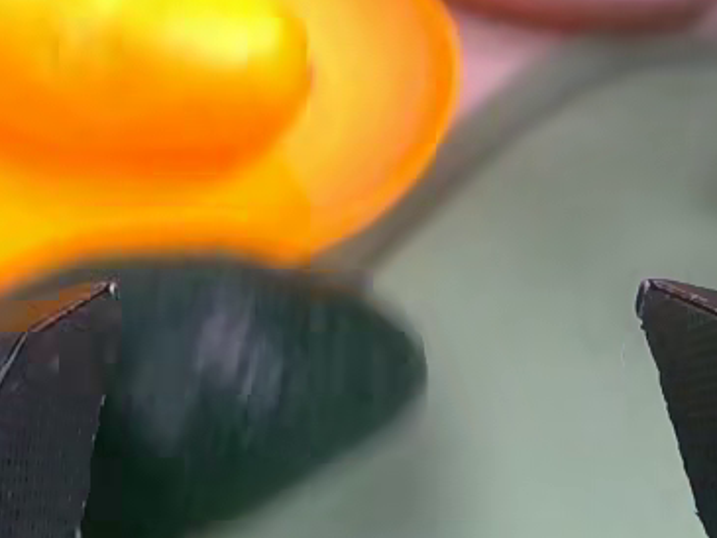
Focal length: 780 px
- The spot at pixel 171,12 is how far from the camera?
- Around 7.7 inches.
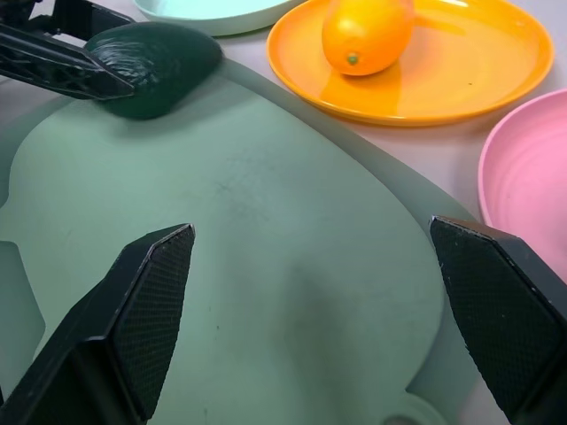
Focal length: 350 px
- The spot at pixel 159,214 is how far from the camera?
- Around 7.6 inches.
